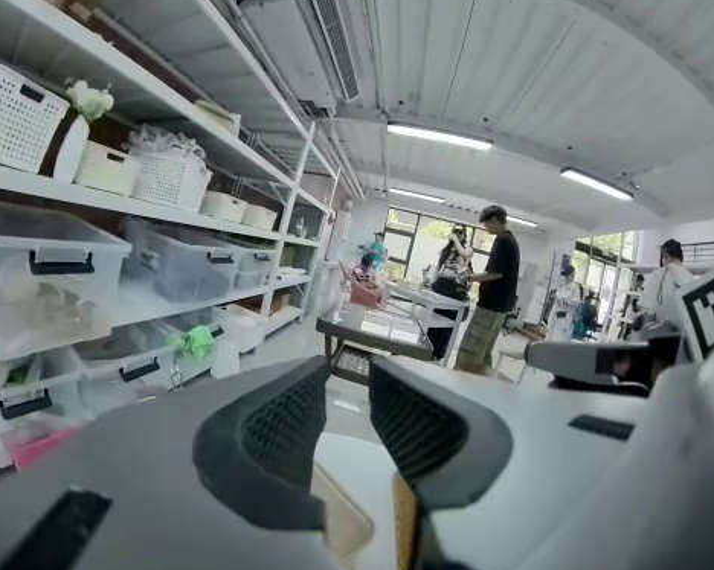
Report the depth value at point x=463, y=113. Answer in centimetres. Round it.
206 centimetres
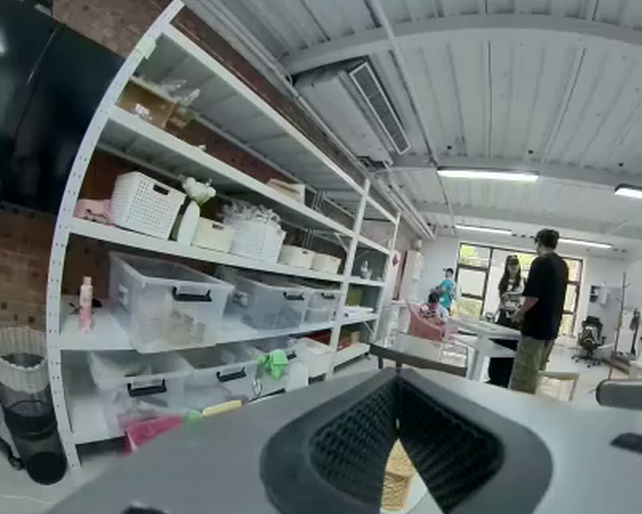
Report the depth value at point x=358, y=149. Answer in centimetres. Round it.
274 centimetres
